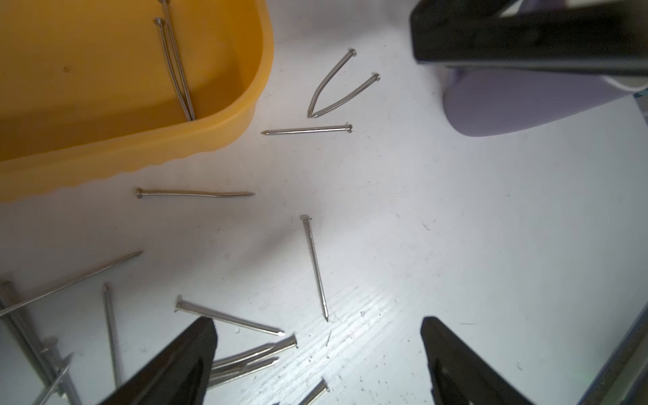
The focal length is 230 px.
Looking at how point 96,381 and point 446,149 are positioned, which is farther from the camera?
point 446,149

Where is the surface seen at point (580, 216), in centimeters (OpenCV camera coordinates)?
(29.9, 2.0, 26.0)

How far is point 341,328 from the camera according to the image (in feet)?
0.58

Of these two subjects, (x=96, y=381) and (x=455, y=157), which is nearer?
(x=96, y=381)

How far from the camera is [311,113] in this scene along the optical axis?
18.9 centimetres

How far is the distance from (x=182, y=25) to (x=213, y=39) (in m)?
0.02

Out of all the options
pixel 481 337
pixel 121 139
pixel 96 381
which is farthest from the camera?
pixel 481 337

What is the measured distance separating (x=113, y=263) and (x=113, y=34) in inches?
5.75

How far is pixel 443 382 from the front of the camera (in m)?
0.08

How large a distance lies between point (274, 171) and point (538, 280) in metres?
0.28

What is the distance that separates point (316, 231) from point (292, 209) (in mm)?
26

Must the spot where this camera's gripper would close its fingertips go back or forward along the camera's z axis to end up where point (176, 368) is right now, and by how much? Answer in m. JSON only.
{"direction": "back", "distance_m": 0.024}

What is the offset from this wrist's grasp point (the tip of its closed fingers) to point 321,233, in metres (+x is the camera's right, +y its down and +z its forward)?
(0.000, -0.024, 0.086)

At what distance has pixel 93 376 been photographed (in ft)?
0.45

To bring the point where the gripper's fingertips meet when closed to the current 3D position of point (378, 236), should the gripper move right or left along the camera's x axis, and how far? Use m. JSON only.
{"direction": "right", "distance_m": 0.049}

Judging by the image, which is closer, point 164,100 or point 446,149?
point 164,100

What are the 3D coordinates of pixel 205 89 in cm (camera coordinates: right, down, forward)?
(-8.6, -7.6, 16.8)

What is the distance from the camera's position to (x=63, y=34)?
0.15m

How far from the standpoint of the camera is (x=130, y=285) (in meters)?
0.15

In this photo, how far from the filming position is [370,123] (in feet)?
0.67

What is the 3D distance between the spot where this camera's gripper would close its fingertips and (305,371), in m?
0.10

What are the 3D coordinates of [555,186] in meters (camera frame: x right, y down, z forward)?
(0.265, -0.013, 0.255)

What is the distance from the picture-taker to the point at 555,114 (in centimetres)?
15.8

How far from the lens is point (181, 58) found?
0.17m

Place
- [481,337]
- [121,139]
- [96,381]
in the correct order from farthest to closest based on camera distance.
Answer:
[481,337] > [96,381] > [121,139]

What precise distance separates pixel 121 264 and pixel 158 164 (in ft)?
0.21

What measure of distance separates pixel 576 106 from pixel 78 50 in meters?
0.33
